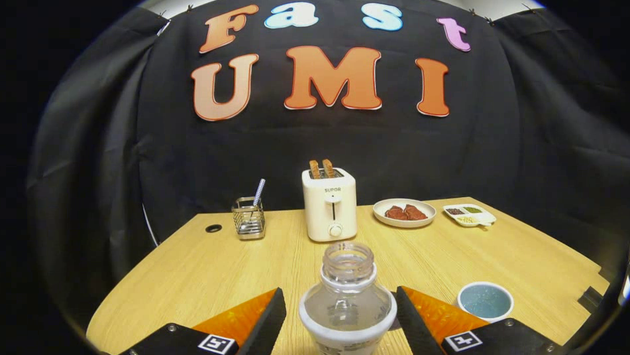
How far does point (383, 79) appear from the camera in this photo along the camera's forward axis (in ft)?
2.338

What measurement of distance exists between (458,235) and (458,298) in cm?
35.8

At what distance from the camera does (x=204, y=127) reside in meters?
0.722

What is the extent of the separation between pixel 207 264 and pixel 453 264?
20.22 inches

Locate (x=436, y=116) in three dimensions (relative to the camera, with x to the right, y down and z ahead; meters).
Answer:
(0.476, -0.299, 0.750)

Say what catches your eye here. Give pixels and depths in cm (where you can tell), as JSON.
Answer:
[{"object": "wooden table", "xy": [209, 272], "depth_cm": 35.8}, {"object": "small round cup", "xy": [485, 300], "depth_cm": 17.1}, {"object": "wire holder", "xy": [250, 217]}, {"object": "cream toaster", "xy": [329, 204], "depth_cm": 44.9}, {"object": "small divided dish", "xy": [470, 215], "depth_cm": 53.5}]

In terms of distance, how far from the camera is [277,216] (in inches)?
24.45

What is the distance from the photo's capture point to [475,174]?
2.649ft

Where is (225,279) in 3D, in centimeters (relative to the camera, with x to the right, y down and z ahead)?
(-17.5, 20.9, 34.1)

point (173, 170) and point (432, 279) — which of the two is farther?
point (173, 170)

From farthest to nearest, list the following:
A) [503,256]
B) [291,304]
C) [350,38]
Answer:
[350,38], [503,256], [291,304]

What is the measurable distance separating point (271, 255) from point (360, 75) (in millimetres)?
722

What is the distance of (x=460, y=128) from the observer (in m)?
0.765

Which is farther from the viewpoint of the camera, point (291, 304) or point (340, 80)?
point (340, 80)

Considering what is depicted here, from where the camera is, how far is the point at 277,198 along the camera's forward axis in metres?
0.771

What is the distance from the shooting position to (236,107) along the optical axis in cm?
71.3

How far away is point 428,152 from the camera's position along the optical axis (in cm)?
77.5

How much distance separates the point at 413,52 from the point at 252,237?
96.8 centimetres
